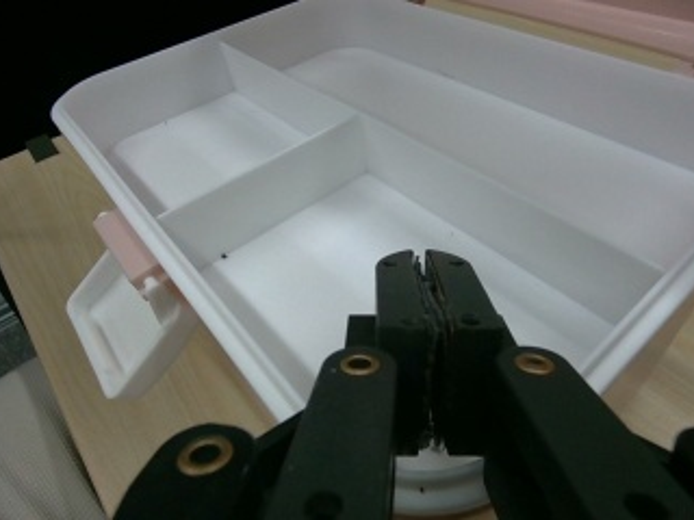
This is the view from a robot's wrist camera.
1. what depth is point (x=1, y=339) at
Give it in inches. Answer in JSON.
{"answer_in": 38.4}
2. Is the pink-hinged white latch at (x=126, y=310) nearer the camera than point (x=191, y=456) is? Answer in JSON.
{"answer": false}
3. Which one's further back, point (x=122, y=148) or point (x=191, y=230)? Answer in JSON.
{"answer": "point (x=122, y=148)"}
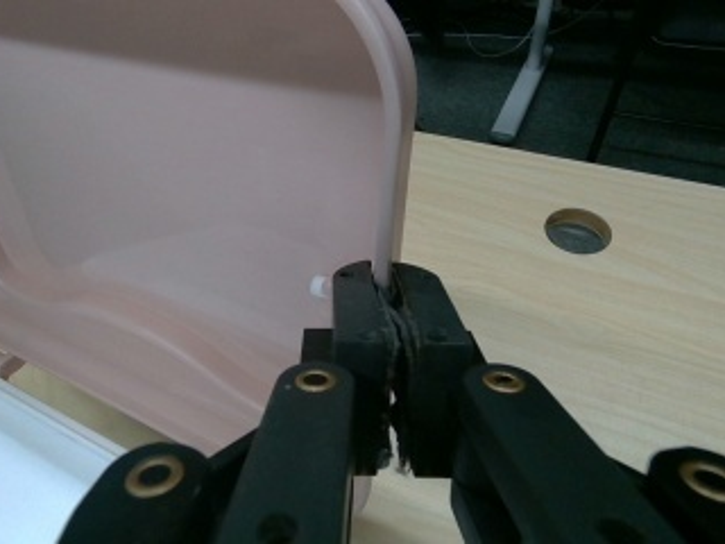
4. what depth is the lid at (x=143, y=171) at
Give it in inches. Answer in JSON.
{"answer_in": 6.5}
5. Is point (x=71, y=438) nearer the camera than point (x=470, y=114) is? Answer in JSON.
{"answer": true}
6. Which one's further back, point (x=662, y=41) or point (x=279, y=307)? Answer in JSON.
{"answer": "point (x=662, y=41)"}
